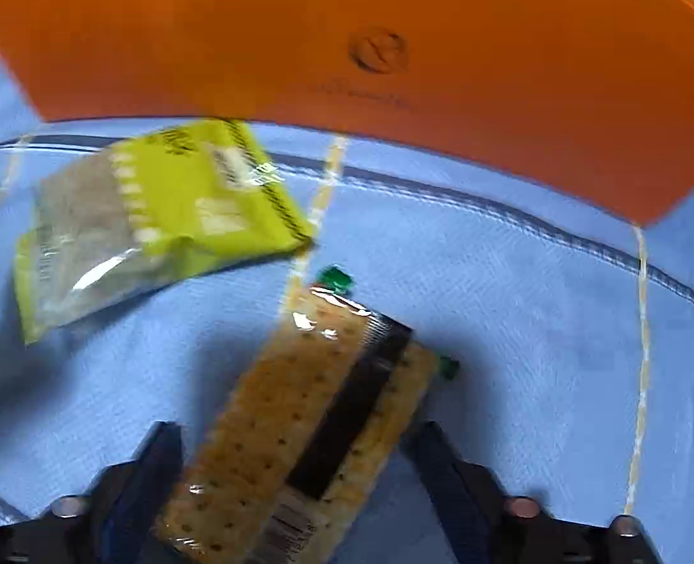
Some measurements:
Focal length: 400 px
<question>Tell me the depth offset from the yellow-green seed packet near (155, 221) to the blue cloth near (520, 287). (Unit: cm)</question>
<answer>3.5 centimetres.</answer>
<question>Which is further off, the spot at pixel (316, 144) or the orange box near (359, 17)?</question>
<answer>The spot at pixel (316, 144).</answer>
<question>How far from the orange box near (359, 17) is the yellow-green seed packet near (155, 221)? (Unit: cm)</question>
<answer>8.8 centimetres.</answer>
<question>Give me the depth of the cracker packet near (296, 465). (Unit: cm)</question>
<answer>9.9 centimetres.</answer>
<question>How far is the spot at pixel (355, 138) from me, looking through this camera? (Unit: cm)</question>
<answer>15.9 centimetres.</answer>
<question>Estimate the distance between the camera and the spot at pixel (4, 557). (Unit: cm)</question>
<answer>4.1 centimetres.</answer>
